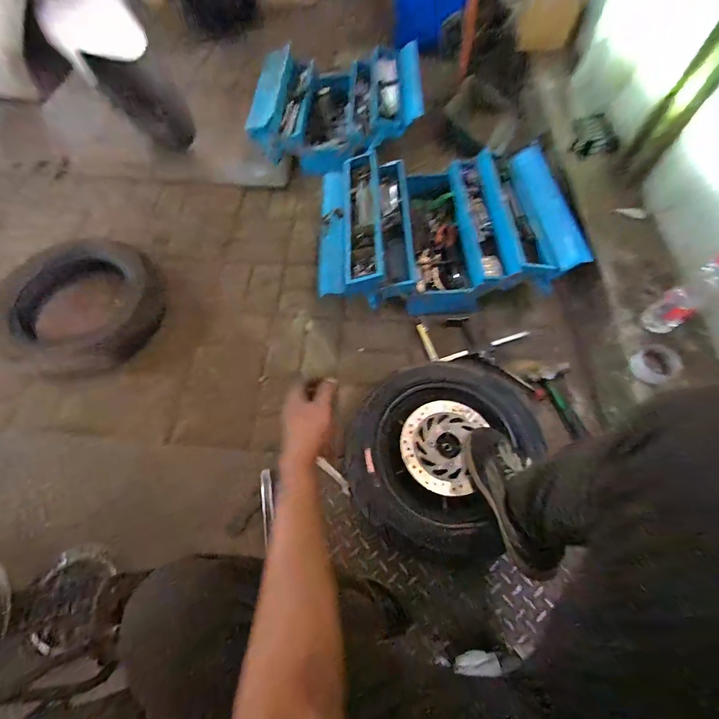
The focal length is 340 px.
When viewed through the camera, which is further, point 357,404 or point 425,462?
point 357,404

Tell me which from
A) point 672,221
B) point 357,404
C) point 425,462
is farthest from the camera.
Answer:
point 672,221

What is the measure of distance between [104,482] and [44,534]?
14.6 cm

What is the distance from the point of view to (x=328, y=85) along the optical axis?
4.587ft

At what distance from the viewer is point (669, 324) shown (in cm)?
80.9

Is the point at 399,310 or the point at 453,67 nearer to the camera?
the point at 399,310

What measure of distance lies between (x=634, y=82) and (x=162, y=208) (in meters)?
1.641

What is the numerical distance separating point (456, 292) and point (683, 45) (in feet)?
2.983

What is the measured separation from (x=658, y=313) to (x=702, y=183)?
33.0 cm

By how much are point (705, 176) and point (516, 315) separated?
51.9cm

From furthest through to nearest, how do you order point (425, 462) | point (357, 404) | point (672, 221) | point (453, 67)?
point (453, 67) > point (672, 221) > point (357, 404) > point (425, 462)

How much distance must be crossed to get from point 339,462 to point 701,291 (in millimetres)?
883

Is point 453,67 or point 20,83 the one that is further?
point 453,67

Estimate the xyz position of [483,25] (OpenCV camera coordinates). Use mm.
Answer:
(504, -1361, 1384)

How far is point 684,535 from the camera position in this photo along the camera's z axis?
35.9 centimetres

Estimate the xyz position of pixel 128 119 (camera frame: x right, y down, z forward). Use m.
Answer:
(-0.786, -0.814, 1.155)

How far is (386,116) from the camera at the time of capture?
1219mm

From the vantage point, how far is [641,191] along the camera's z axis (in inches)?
40.83

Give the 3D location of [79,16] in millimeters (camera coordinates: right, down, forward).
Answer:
(-766, -940, 931)

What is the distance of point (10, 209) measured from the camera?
1.193 metres

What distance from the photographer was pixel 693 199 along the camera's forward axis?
0.860 meters

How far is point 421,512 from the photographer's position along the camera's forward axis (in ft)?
2.520

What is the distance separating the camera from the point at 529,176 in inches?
39.40
